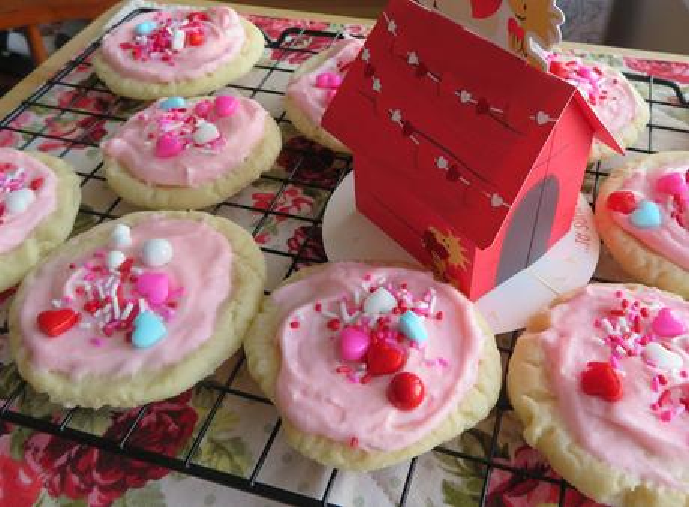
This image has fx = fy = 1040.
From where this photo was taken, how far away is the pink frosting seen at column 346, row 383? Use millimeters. Depth: 281 mm.
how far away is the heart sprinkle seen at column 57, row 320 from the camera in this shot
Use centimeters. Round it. 30 cm.
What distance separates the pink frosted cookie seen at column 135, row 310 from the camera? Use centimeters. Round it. Estimated at 30 cm.
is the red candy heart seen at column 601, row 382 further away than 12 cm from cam Yep.
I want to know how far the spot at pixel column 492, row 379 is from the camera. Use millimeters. Roughly 287 mm.
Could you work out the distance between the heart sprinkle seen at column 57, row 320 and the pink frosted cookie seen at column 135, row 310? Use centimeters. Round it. That's roughly 2 cm.
